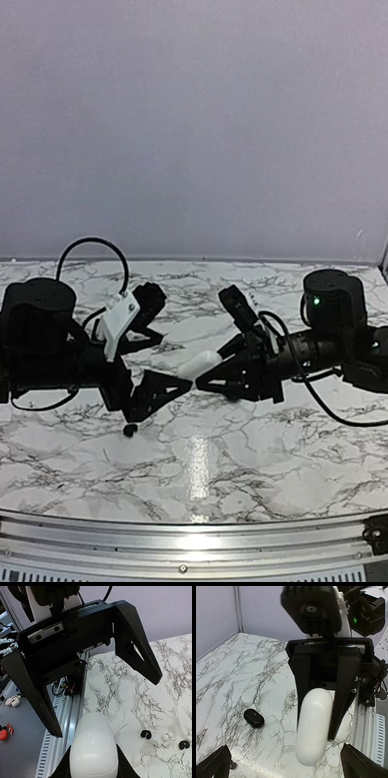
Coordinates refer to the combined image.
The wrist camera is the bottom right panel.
So which is further, pixel x=275, y=748 or pixel x=328, y=643?
a: pixel x=275, y=748
b: pixel x=328, y=643
Answer: a: pixel x=275, y=748
So which is further, the black case seen at x=253, y=718 or pixel x=209, y=664?
a: the black case seen at x=253, y=718
b: pixel x=209, y=664
Answer: b: pixel x=209, y=664
So which is further, pixel x=387, y=600 or pixel x=211, y=666?
a: pixel x=211, y=666
b: pixel x=387, y=600
Answer: a: pixel x=211, y=666
So which is further, pixel x=301, y=601 or pixel x=350, y=725?
a: pixel x=301, y=601
b: pixel x=350, y=725
Answer: b: pixel x=350, y=725
